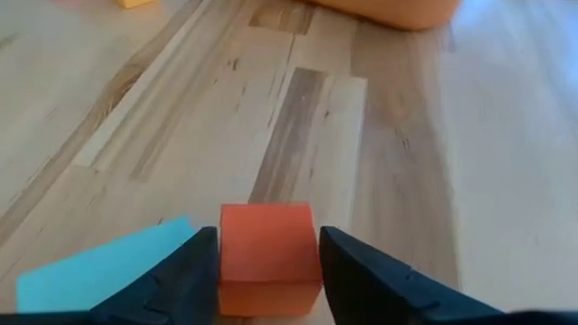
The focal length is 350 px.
- Does the orange bin @ (410, 7) have to shift right or left so it's in the horizontal middle of the photo?
- left
- Should the gripper move down or up in the image to stay away from the orange bin @ (410, 7)?
- down
- which direction does the orange bin @ (410, 7) need to be dragged to reach the small orange cube @ (271, 277), right or left?
- left
- After the gripper moves 7 centimetres in its pointing direction, are the fingertips short of the point level with the orange bin @ (410, 7)? Yes or no?
- yes
- Quick one: is the orange bin @ (410, 7) closer to the lens than the small orange cube @ (271, 277), or farther?
- farther
